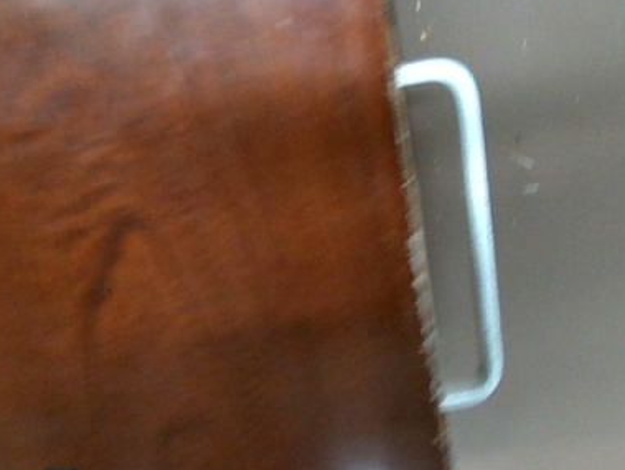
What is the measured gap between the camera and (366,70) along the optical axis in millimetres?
206

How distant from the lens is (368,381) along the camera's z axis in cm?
25.2

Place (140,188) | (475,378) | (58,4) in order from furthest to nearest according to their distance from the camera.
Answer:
(475,378) > (140,188) > (58,4)

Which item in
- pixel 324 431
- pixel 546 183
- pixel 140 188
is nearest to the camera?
pixel 140 188

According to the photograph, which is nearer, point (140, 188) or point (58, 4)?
point (58, 4)

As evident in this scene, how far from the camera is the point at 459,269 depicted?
466mm

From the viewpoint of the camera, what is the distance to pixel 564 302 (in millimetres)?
473

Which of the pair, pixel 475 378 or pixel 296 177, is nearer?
pixel 296 177

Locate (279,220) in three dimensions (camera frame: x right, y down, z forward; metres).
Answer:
(-0.012, -0.005, 0.224)

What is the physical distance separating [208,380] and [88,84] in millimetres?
119

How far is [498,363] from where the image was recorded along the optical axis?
0.491m

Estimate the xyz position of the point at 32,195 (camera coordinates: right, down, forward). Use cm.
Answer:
(-9.8, -1.4, 22.0)

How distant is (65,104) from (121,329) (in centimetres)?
8.5

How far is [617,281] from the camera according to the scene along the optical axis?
18.41 inches

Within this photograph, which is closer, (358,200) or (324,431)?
(358,200)

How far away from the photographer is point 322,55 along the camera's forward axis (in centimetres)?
20.5

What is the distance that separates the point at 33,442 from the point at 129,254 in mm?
101

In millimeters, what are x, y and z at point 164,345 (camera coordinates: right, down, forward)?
(-58, 43, 243)

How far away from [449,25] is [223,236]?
25.2 cm

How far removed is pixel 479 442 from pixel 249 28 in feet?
1.373

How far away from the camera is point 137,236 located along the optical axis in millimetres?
226

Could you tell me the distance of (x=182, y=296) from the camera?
23.5 cm

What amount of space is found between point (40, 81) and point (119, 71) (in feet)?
0.087
